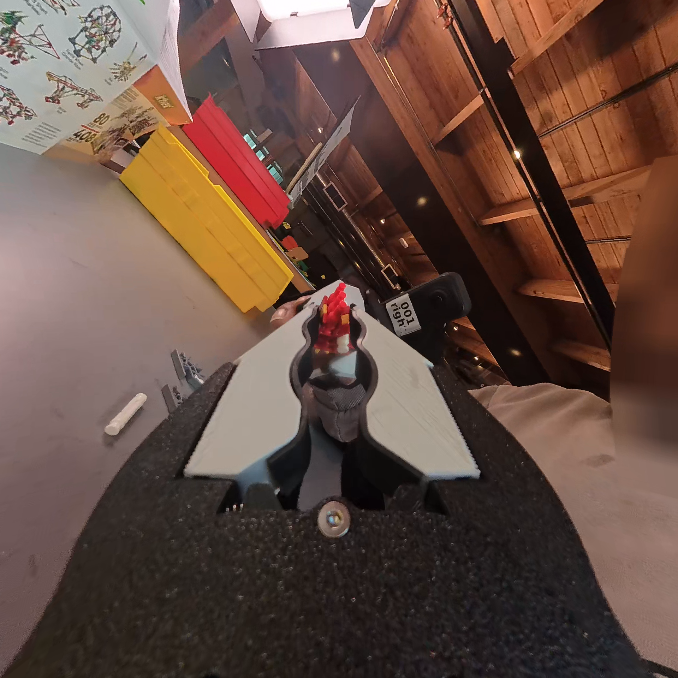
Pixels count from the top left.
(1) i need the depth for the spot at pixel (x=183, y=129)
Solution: Roughly 26.2 inches.
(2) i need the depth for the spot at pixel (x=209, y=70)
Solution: Roughly 158.7 inches.
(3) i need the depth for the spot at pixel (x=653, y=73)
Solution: Roughly 75.0 inches.
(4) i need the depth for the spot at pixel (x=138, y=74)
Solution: Roughly 10.7 inches.
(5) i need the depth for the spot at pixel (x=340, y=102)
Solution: Roughly 141.5 inches.
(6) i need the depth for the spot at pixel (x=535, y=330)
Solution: Roughly 181.6 inches.
